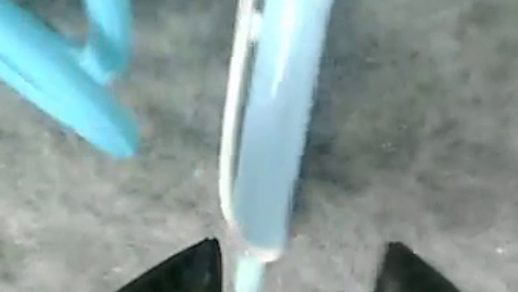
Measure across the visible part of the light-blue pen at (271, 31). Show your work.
Actual size ≈ 1.5 cm
Edges: (236, 24), (323, 43)
Apparent size = √((323 - 236)² + (43 - 24)²) = 89 px
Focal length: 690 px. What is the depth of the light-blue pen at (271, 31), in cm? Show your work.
Depth = focal length · actual size / apparent size = 690 · 1.5 / 89 = 11.6 cm
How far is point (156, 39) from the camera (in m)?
0.12
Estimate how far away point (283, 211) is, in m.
0.13
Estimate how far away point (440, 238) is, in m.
0.14
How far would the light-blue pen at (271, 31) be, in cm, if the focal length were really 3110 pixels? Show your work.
Depth = focal length · actual size / apparent size = 3110 · 1.5 / 89 = 52.4 cm
